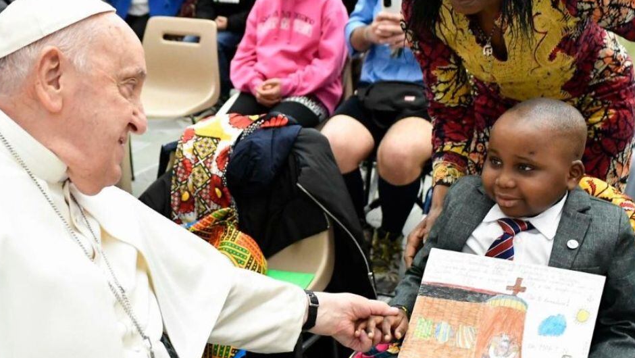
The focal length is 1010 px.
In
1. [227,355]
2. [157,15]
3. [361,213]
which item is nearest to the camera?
[227,355]

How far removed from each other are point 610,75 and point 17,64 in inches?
60.4

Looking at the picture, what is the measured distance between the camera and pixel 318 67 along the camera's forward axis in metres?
5.06

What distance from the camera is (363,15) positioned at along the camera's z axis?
518 cm

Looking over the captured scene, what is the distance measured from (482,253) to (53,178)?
1.12 m

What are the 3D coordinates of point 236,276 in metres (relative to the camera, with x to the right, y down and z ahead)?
(-0.18, 0.21, 2.19)

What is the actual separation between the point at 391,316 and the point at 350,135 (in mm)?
2331

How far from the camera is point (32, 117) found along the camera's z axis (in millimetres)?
1764

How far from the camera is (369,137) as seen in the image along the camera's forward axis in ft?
15.4

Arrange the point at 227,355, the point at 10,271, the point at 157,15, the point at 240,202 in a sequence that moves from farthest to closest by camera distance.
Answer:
1. the point at 157,15
2. the point at 240,202
3. the point at 227,355
4. the point at 10,271

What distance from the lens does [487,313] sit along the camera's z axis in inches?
91.0

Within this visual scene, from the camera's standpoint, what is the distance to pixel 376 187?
6.03 metres

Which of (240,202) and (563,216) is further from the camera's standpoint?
(240,202)

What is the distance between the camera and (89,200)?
6.47ft

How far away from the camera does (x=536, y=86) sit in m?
2.57

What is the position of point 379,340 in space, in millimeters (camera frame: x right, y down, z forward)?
(141, 368, 2330)

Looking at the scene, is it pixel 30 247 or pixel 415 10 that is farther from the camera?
pixel 415 10

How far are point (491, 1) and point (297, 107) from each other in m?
2.58

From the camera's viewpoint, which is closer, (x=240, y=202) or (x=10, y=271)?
(x=10, y=271)

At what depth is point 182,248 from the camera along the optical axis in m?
2.12

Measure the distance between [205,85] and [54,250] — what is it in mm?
4626

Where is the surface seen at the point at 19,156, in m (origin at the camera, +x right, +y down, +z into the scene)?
(-0.53, -0.04, 1.76)

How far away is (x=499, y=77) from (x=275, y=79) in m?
2.58
